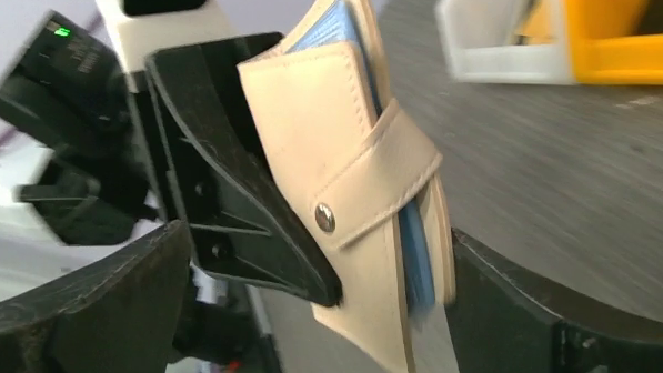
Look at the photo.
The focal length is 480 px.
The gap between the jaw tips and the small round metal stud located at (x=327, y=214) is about 0.4 in.
